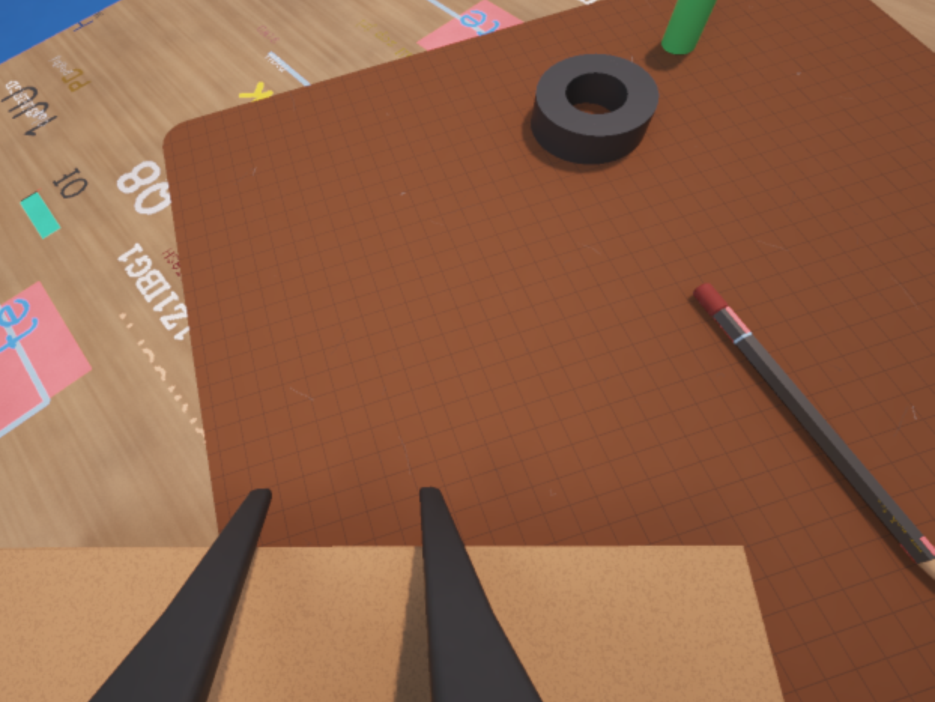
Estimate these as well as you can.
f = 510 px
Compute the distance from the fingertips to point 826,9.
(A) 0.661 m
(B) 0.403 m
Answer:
B
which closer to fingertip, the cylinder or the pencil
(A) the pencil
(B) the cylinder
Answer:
A
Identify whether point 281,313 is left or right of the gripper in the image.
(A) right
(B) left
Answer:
B
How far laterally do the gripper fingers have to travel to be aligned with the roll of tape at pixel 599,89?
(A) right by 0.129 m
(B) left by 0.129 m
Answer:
A
